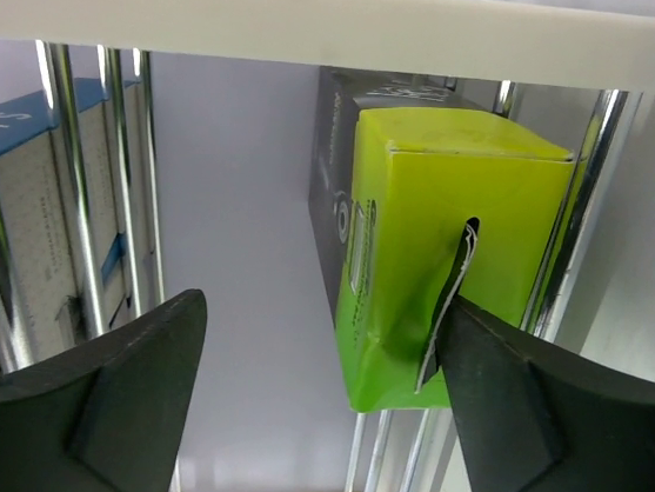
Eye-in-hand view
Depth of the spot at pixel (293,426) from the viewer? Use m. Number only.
0.414
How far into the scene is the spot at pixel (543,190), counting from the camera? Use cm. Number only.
11.9
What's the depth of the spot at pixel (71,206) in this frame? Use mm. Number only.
178
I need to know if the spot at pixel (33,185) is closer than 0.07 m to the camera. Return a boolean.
False
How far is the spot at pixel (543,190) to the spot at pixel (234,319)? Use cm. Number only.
28.0
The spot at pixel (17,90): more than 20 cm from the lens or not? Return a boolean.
True
